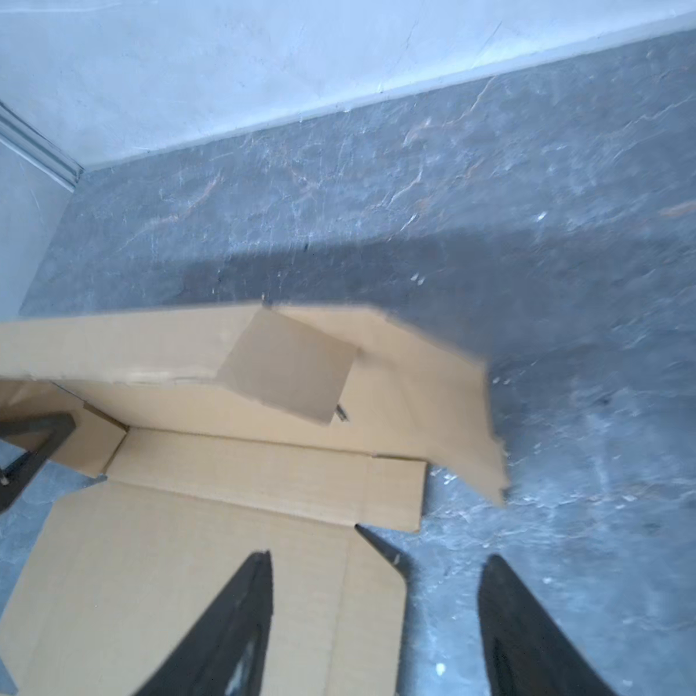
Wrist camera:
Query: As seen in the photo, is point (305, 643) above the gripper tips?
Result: no
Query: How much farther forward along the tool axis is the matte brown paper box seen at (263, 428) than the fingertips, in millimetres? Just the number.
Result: 194
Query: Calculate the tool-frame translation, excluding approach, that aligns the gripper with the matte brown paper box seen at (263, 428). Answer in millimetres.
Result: 89 left, 108 down
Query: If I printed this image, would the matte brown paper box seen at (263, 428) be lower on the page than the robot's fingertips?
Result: no
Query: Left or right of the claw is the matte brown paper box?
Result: left
